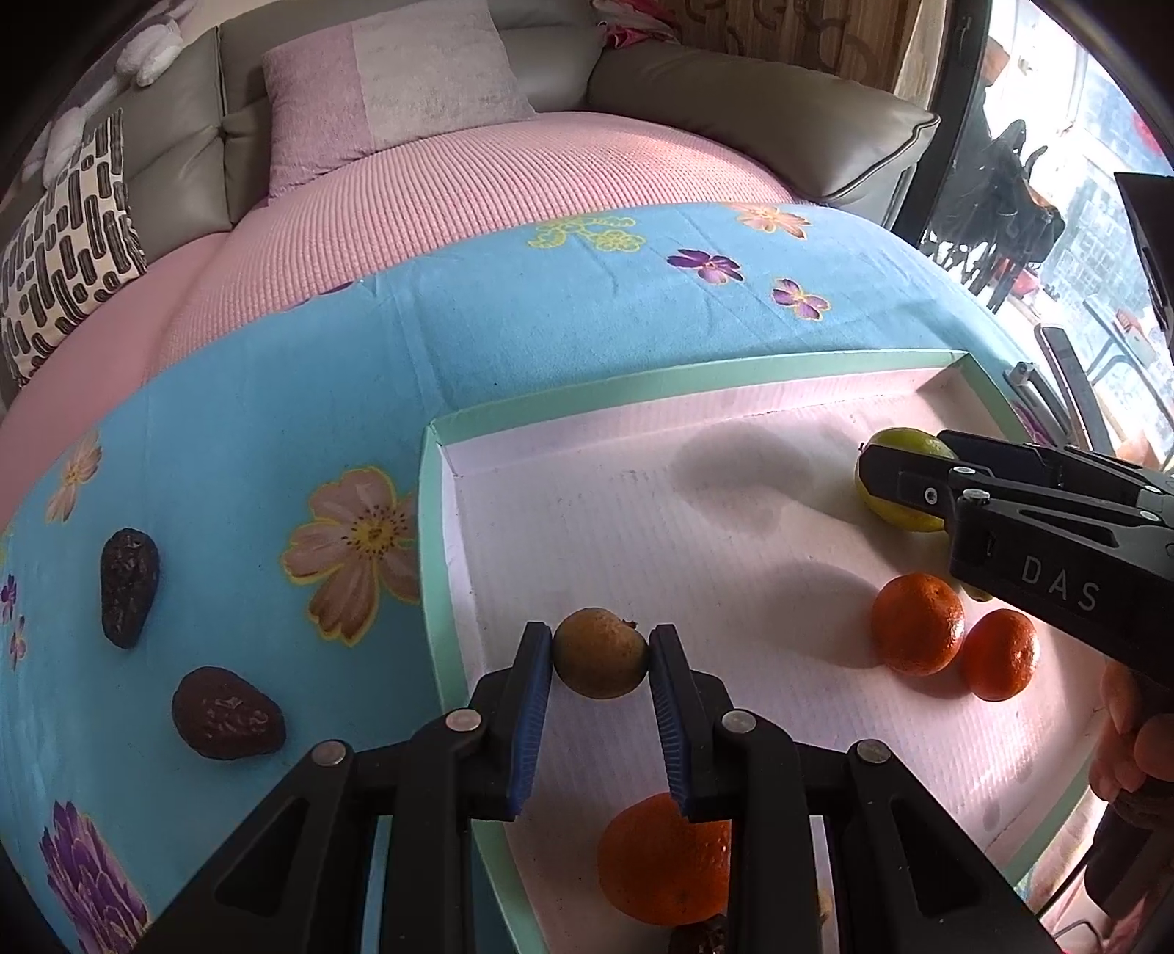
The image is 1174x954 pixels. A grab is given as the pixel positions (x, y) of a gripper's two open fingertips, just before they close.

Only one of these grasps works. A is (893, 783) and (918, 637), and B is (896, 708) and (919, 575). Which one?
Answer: B

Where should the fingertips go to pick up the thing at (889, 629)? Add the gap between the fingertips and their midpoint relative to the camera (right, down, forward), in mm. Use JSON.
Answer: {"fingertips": [[872, 561], [925, 704]], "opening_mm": 58, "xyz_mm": [110, 41, 131]}

